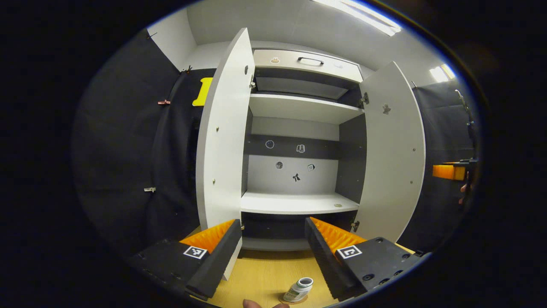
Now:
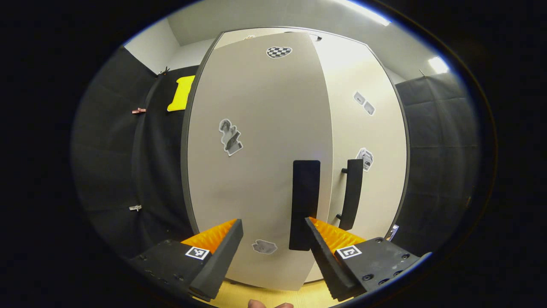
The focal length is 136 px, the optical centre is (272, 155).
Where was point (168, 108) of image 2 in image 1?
[193, 103]
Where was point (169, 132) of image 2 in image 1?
[192, 125]
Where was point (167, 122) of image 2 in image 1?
[191, 116]
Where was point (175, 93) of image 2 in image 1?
[200, 91]
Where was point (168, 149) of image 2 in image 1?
[190, 138]
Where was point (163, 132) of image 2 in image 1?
[186, 124]
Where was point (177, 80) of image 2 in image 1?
[201, 80]
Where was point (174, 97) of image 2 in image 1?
[198, 94]
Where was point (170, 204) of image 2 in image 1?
[185, 187]
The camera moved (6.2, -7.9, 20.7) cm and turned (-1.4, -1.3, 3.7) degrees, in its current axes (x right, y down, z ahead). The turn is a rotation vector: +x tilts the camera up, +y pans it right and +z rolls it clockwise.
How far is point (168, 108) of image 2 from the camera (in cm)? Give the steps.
In image 1: (193, 103)
Lens distortion: too large to triangulate
Depth ≈ 67.3 cm
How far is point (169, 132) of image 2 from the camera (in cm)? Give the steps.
In image 1: (192, 125)
Lens distortion: too large to triangulate
Depth ≈ 68.4 cm
